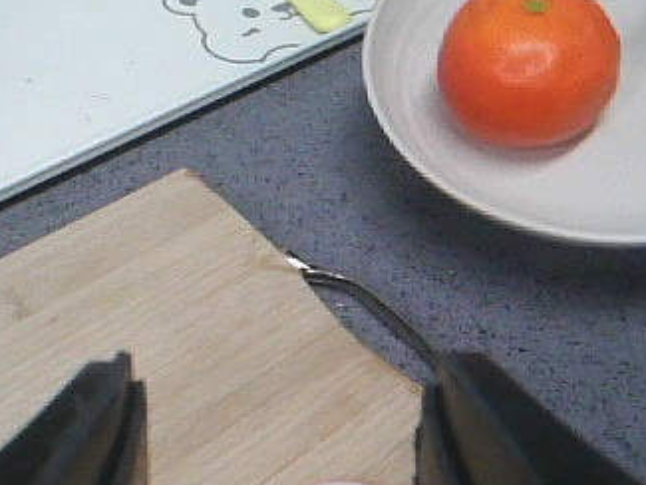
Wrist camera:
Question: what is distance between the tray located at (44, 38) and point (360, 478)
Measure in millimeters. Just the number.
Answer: 318

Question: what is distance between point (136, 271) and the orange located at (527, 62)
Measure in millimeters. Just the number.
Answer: 180

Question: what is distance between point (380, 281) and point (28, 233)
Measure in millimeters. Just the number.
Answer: 156

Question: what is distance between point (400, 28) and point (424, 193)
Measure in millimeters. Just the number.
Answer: 77

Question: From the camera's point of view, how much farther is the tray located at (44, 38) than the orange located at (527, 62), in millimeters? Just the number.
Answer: 129

